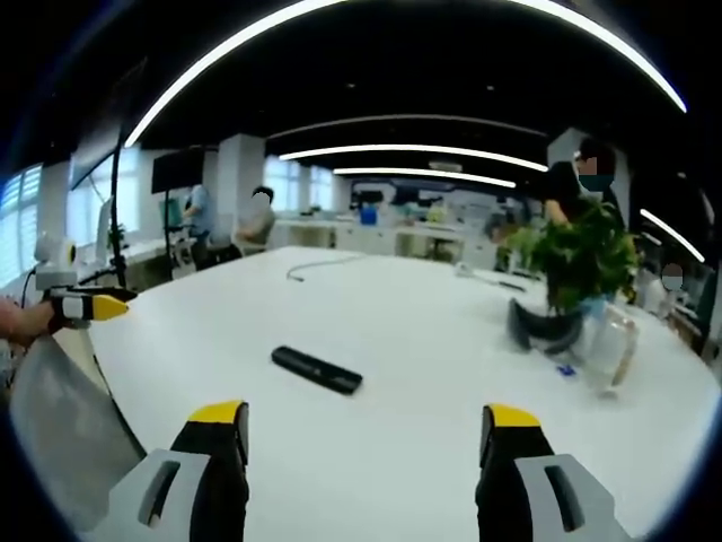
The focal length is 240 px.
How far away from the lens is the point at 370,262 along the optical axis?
1.03 meters

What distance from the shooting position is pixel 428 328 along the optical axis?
0.48 metres

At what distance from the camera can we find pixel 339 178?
5214mm

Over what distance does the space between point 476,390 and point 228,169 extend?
397.2 centimetres

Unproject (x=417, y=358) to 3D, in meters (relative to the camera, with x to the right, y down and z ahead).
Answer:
(0.092, 0.114, 0.381)

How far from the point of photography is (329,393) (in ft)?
0.97

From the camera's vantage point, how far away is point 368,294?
2.149 feet

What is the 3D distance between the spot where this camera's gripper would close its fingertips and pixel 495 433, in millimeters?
70

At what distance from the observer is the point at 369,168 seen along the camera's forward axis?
500.8 centimetres

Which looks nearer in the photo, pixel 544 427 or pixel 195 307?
pixel 544 427

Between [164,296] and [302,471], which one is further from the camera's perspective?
[164,296]

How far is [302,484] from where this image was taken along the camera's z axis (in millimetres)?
165

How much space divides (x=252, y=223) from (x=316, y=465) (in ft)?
7.56

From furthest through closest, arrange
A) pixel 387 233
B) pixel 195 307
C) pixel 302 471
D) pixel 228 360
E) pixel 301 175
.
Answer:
pixel 301 175
pixel 387 233
pixel 195 307
pixel 228 360
pixel 302 471

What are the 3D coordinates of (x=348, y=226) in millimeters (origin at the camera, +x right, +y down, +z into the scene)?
(-175, -763, 2800)

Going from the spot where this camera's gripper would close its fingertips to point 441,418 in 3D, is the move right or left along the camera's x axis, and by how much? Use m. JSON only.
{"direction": "right", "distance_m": 0.087}

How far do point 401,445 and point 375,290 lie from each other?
498 mm

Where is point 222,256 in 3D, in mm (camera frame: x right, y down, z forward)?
(-1338, -318, 2000)

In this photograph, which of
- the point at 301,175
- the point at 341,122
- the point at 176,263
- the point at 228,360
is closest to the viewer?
the point at 228,360

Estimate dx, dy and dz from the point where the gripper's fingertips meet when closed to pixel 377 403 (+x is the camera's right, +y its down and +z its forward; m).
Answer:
(0.008, 0.091, 0.156)

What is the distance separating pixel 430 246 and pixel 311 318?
4339 mm

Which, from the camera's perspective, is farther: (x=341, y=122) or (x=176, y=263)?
(x=341, y=122)

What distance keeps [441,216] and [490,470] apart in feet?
16.66

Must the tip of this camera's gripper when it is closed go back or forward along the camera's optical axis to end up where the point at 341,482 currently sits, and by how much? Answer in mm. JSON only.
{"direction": "forward", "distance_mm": 46}

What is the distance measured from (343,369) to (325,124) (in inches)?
151.87

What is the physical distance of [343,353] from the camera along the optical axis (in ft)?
1.27

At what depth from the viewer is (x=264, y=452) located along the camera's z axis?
19.5 centimetres
